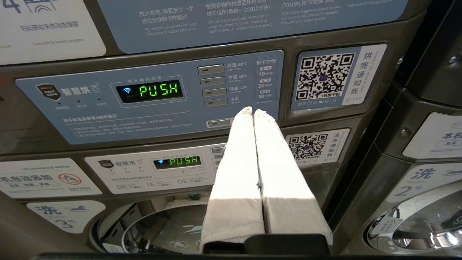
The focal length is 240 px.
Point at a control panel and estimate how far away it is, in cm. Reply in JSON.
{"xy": [144, 98], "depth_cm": 26.6}
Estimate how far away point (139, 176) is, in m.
0.375
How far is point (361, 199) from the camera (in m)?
0.573
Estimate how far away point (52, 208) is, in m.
0.449
